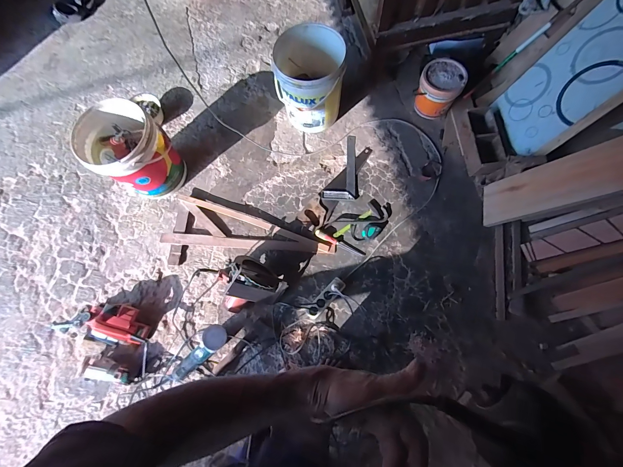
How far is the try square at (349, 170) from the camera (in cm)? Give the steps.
Edge pixels: (349, 135), (351, 200)
Real span ≈ 31.9 cm
Span in pixels = √((351 − 349)² + (200 − 135)²) = 65 px
Focal length ≈ 300 px
Distance from the camera = focal length × real span / span in pixels = 300 × 31.9 / 65 = 147.2 cm
